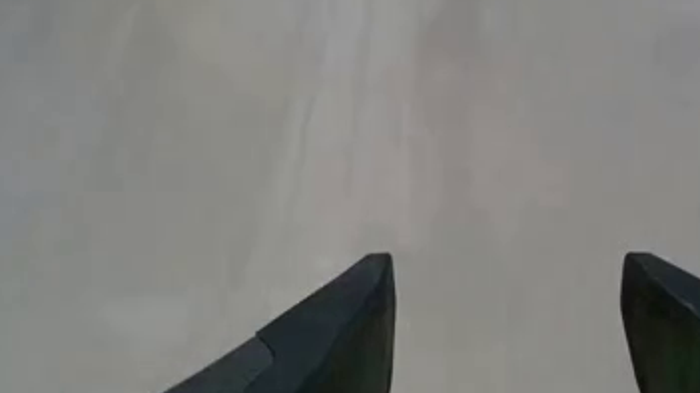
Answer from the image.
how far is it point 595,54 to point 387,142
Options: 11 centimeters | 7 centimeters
11 centimeters
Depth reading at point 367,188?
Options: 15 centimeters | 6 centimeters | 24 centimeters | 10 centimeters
24 centimeters
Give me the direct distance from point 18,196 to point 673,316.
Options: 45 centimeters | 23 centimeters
23 centimeters
